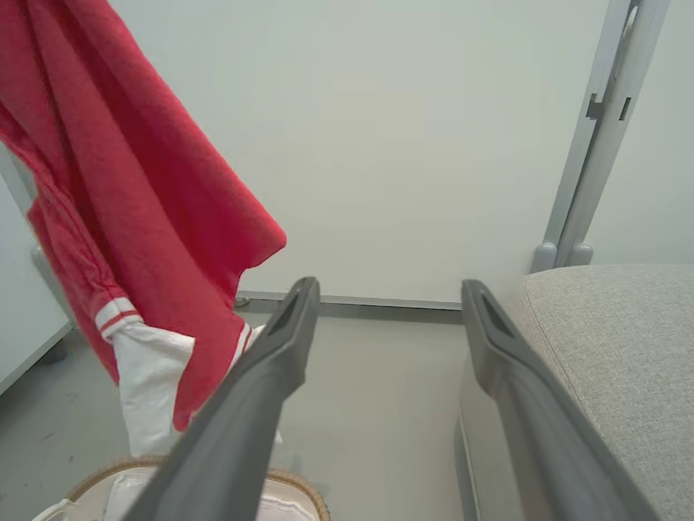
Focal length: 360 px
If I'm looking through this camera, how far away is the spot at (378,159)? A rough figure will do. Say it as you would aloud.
Sixty-two centimetres

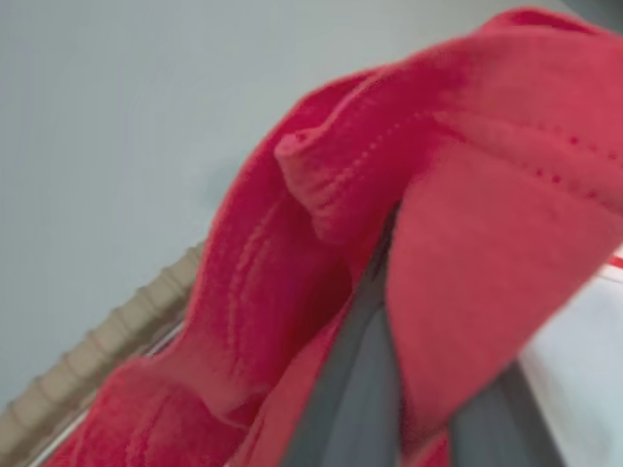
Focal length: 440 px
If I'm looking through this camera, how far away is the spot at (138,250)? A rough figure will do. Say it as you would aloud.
Twenty-seven centimetres

